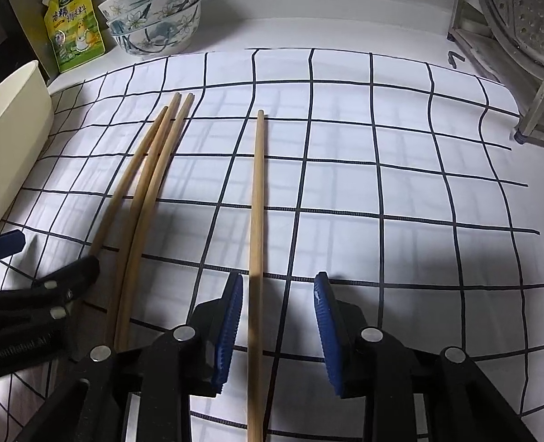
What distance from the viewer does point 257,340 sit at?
0.402ft

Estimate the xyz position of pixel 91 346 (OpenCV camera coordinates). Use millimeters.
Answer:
(-106, 74, 125)

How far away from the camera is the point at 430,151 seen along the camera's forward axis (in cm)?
16.7

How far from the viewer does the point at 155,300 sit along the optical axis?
13.8 centimetres

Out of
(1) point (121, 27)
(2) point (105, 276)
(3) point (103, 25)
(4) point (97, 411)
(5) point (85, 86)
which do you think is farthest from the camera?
(3) point (103, 25)

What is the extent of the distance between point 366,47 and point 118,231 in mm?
299

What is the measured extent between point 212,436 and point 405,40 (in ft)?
1.346

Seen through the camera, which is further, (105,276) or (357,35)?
(357,35)

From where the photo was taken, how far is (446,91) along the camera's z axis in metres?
0.161

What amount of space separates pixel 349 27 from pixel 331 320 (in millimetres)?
350

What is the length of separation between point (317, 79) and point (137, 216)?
0.165 meters

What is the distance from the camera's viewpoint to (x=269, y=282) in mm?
137

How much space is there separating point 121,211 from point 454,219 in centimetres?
21.2

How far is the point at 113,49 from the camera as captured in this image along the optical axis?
349 millimetres

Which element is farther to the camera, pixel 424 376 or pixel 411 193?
pixel 411 193

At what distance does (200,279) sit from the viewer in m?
0.142

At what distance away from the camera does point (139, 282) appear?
0.144 meters

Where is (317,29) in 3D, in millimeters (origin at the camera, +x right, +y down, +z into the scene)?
(56, -238, 282)

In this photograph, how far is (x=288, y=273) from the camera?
0.138 m

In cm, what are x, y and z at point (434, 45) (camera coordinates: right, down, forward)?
(20.5, -22.1, 25.5)

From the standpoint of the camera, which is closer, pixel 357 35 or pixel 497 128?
pixel 497 128

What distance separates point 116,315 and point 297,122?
0.174 m

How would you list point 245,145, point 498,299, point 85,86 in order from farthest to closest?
point 85,86 > point 245,145 > point 498,299
